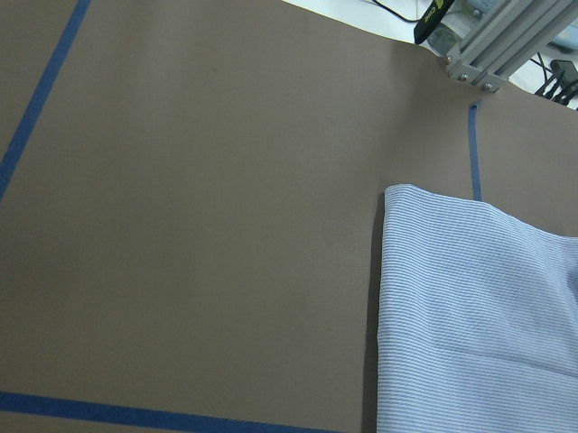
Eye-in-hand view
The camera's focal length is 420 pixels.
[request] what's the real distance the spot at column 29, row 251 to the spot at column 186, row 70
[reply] 194 mm
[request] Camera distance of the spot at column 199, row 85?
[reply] 364 mm
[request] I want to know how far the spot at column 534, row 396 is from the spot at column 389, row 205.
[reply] 197 mm
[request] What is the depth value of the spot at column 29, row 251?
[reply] 273 mm
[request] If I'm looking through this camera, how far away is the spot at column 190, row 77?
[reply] 364 mm
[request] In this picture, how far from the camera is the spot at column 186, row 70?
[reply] 365 mm
